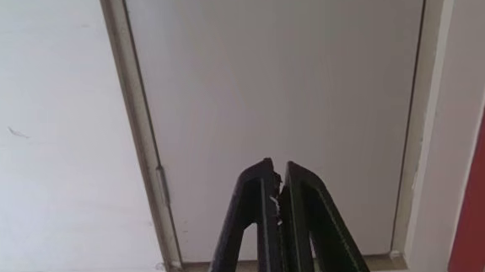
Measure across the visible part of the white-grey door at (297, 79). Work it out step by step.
Real span ≈ 48.2 cm
Edges: (141, 79), (412, 79)
Span in pixels = 412 - 141 = 271 px
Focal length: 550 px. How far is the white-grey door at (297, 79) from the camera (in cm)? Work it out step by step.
Distance = focal length × real span / span in pixels = 550 × 48.2 / 271 = 97.8 cm
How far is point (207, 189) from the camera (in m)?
1.143
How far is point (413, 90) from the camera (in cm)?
98.7
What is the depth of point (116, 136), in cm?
102.9
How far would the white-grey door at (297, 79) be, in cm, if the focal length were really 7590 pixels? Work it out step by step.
Distance = focal length × real span / span in pixels = 7590 × 48.2 / 271 = 1350.0 cm
